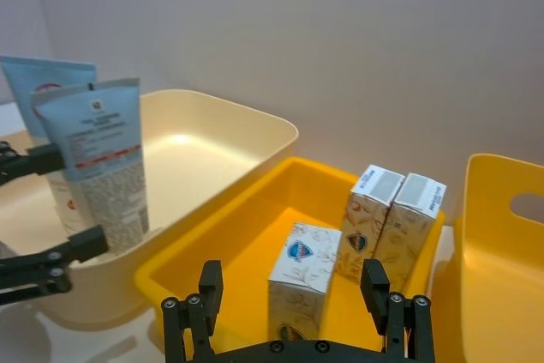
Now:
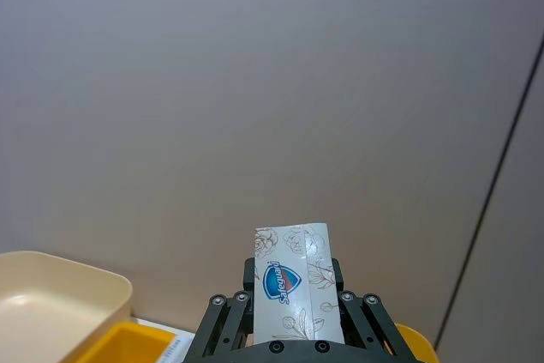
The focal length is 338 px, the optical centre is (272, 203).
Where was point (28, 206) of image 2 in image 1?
[191, 38]
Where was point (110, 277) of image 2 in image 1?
[271, 120]
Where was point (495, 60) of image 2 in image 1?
out of view
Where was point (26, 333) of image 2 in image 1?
[190, 166]
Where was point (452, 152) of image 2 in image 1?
out of view
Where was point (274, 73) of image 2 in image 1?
out of view
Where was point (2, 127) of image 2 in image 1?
out of view
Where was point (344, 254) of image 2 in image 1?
out of view
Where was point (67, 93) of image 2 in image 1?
out of view
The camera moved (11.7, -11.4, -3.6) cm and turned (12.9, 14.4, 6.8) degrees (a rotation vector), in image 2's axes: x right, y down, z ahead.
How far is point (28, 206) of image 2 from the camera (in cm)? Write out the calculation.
Same point in image 1: (191, 38)
Lens distortion: small
With the camera's turn undone = (191, 38) rotated by (-12.9, -14.4, -6.8) degrees = (88, 129)
Shift in y = 129 - 206 = -77 px
Pixels from centre = 129 - 203 = -74 px
Depth = (focal length * move down - pixels from centre * move ahead) / shift = (338 * (-11.4) - (-74) * (-3.6)) / (-77) = (-3853.2 - 266.4) / (-77) = -4119.6 / (-77) = 53.5 cm
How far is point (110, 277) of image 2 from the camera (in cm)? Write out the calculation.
Same point in image 1: (271, 120)
Lens distortion: small
With the camera's turn undone = (271, 120) rotated by (-12.9, -14.4, -6.8) degrees = (180, 202)
Shift in y = 202 - 277 = -75 px
Pixels from centre = 202 - 203 = -1 px
Depth = (focal length * move down - pixels from centre * move ahead) / shift = (338 * (-11.4) - (-1) * (-3.6)) / (-75) = (-3853.2 - 3.6) / (-75) = -3856.8 / (-75) = 51.4 cm
